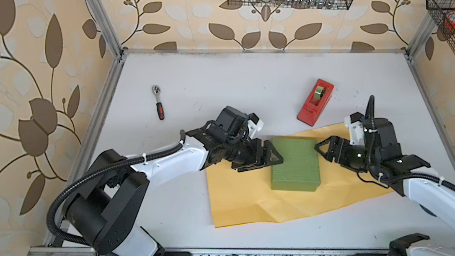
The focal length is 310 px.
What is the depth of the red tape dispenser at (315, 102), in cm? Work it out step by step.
Physical size: about 16.7 cm
Edges: (304, 124), (326, 80)
Size in pixels = sqrt((326 - 304)^2 + (124 - 80)^2) = 49 px
Distance from the camera = focal length * physical size / size in pixels = 310 * 16.7 / 49 = 105.7 cm
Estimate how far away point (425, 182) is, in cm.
56.7
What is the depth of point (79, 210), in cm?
46.1
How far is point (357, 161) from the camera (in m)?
0.744
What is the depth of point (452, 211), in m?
0.504
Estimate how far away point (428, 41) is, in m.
1.178
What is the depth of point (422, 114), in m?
1.046
